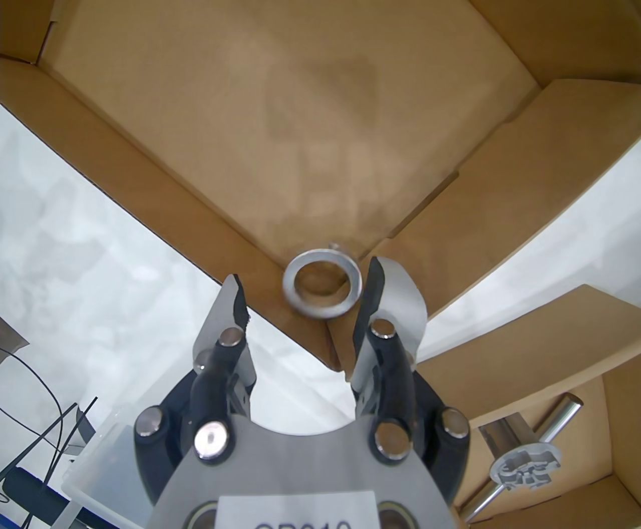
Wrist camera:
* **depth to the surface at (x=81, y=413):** 0.292 meters
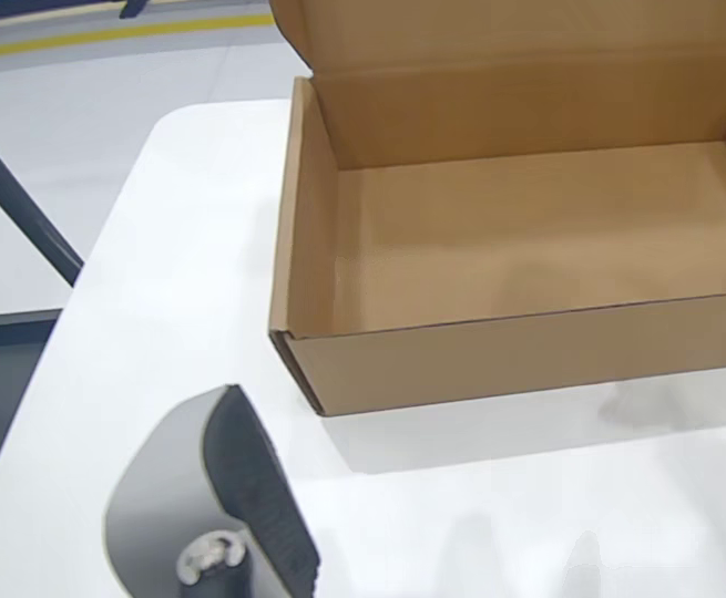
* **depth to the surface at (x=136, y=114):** 2.035 meters
